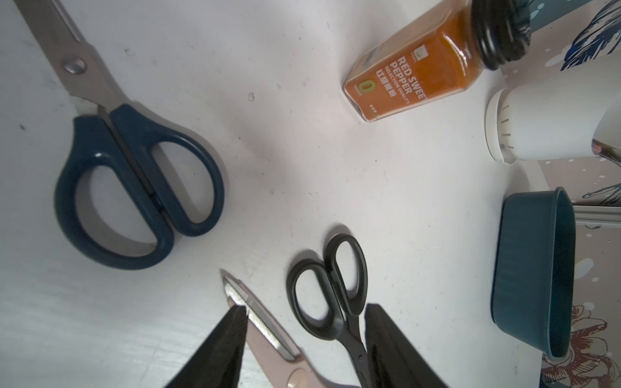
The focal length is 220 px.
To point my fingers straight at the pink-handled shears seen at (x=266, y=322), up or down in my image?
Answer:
Head down to aim at the pink-handled shears seen at (x=266, y=322).
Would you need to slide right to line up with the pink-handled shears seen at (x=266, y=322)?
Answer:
no
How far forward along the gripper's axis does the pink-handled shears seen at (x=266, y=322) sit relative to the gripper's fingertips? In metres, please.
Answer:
0.031 m ahead.
